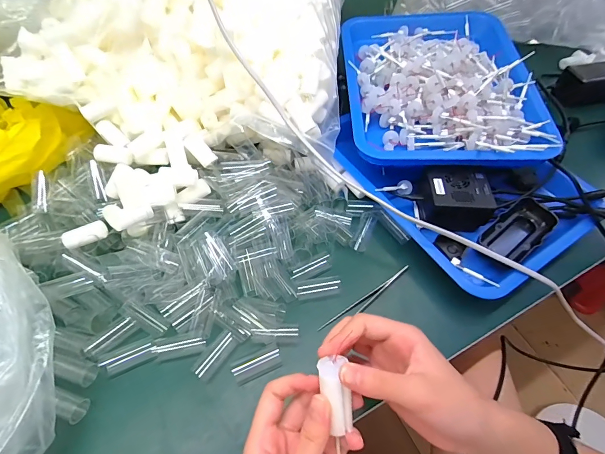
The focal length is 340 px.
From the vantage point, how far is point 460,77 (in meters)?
0.444

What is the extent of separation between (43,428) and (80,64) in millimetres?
399

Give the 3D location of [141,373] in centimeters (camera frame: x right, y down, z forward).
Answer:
(-15.9, 14.4, 34.0)

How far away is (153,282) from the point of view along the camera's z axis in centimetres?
36.2

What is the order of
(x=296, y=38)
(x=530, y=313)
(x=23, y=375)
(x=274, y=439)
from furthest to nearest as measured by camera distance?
(x=530, y=313) → (x=296, y=38) → (x=23, y=375) → (x=274, y=439)

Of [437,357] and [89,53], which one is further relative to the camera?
[89,53]

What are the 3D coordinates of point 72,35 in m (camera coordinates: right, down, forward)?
(-0.274, -0.228, 0.420)

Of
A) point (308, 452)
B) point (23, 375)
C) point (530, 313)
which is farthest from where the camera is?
point (530, 313)

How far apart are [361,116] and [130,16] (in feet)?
1.020

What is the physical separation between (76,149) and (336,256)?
14.97 inches

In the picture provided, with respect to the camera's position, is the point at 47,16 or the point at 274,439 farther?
the point at 47,16

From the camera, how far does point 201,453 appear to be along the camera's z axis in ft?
1.002

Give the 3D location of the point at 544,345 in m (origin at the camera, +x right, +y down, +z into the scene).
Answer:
(0.813, 0.397, 1.126)

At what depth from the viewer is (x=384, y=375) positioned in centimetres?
22.5

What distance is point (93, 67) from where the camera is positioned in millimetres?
438

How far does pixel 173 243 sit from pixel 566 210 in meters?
0.489

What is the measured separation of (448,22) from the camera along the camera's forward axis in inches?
22.44

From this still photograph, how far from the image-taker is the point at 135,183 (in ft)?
1.343

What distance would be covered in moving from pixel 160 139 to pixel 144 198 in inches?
3.26

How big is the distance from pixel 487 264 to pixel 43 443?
0.452 m

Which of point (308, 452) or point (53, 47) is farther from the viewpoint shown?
point (53, 47)

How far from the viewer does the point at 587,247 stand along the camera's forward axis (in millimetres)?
437

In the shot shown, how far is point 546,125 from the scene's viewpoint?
43.9cm
